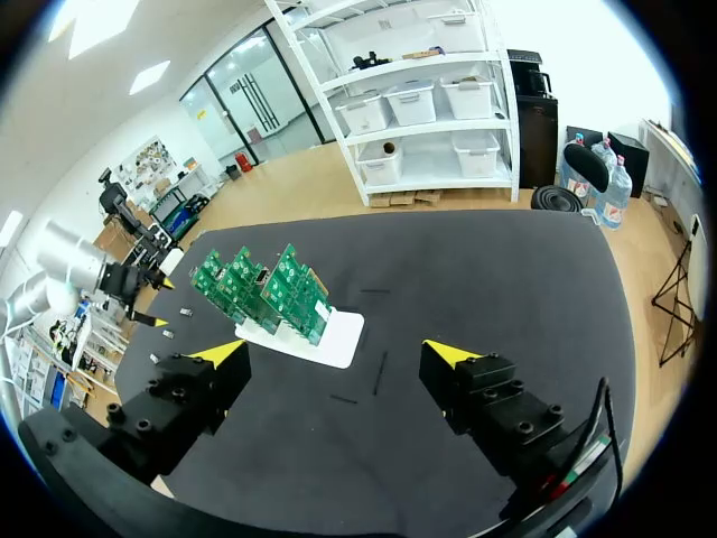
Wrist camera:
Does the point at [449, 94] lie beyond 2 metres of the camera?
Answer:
no
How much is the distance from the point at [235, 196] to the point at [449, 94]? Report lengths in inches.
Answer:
127.6 inches
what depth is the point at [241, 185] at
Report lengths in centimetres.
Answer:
361.3 centimetres
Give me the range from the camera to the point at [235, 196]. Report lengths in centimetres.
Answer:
330.6 centimetres
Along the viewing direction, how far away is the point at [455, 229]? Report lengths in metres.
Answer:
0.363 metres
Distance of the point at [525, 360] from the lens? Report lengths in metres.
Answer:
0.190 metres
